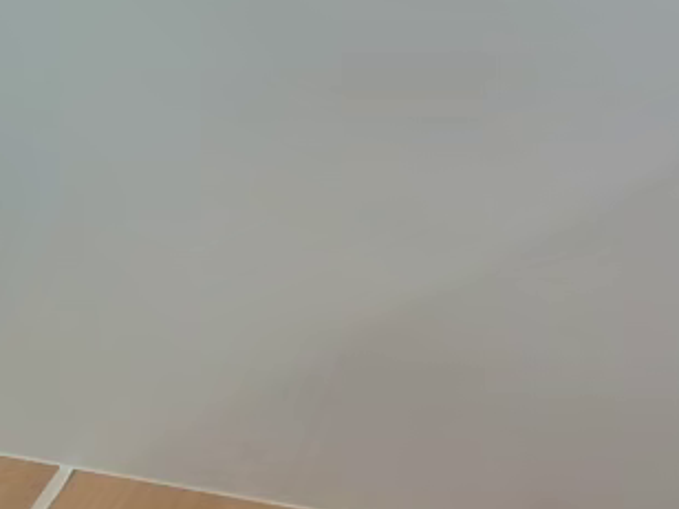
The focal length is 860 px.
Q1. How far into the scene is pixel [285, 228], counting from the camera?
A: 96cm B: 44cm
A1. B

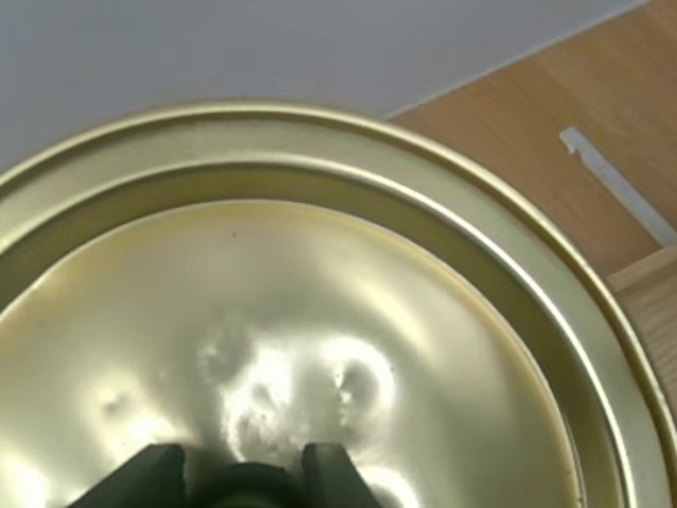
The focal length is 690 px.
Q2. How far into the scene is pixel [468, 112], counting from the camera?
A: 78cm B: 291cm C: 150cm D: 40cm
A2. D

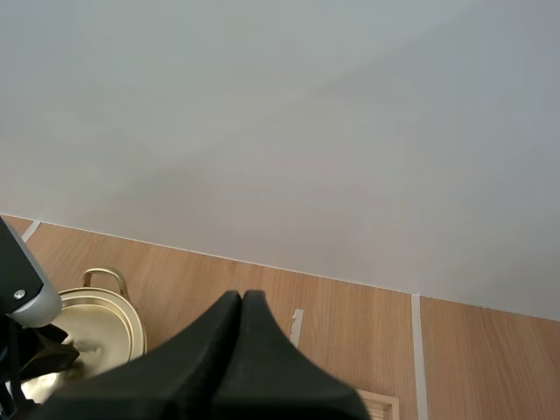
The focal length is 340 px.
Q3. How far into the scene is the pot at [98, 325], counting from the camera?
A: 38cm B: 126cm C: 70cm
A3. A

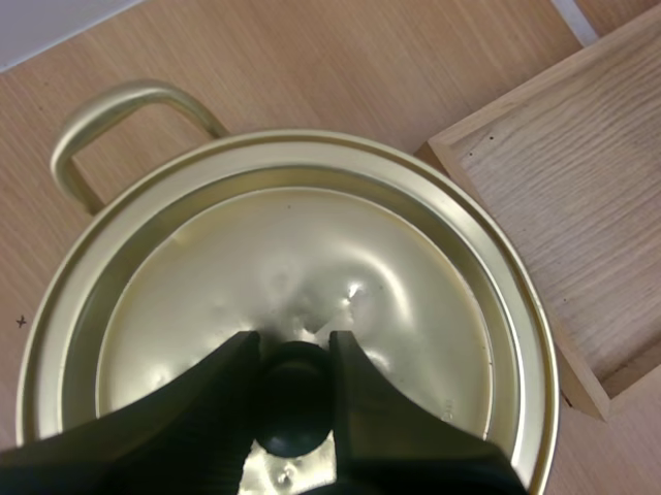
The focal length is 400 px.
Q4. How far into the scene is pixel [564, 283], counting from the camera?
A: 31cm B: 21cm C: 47cm
A4. B

